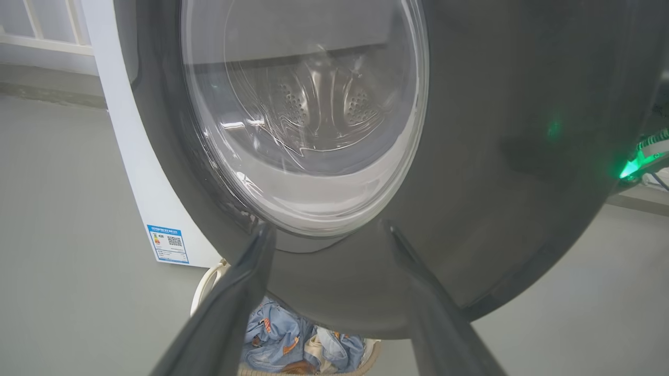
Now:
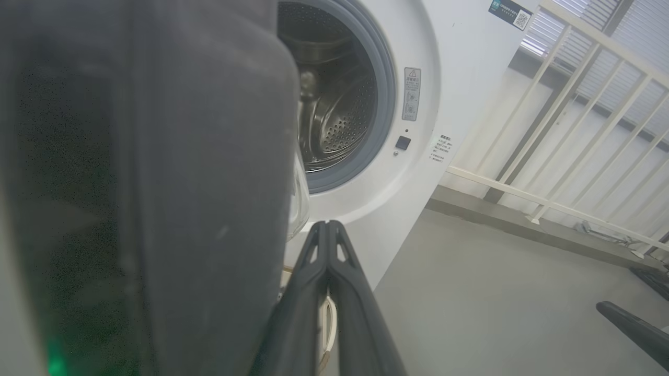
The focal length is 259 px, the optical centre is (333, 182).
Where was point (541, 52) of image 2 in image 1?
out of view
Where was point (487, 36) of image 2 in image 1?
out of view
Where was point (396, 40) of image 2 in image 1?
out of view
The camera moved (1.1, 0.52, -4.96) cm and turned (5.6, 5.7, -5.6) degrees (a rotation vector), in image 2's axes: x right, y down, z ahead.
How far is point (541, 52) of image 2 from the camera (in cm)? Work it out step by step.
In image 1: out of view, so can't triangulate
Depth ≈ 95.4 cm
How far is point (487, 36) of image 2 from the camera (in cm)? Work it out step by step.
In image 1: out of view, so can't triangulate
Depth ≈ 36.6 cm
